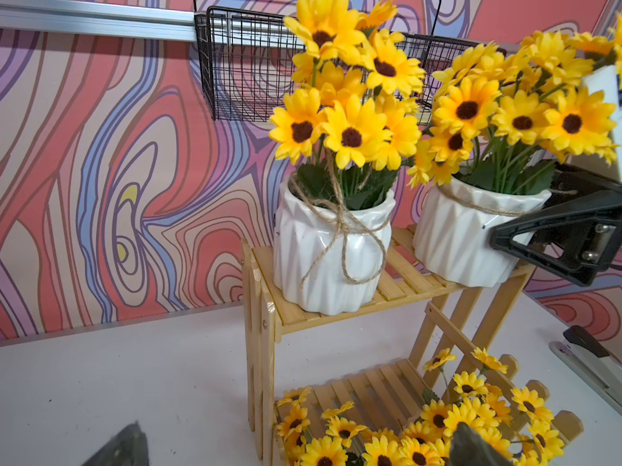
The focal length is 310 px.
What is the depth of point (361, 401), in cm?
48.0
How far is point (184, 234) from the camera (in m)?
0.578
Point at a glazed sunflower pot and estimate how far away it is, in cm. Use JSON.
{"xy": [453, 249], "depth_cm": 26.5}
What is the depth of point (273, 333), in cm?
22.7
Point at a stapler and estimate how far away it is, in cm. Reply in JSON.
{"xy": [584, 354], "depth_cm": 55.8}
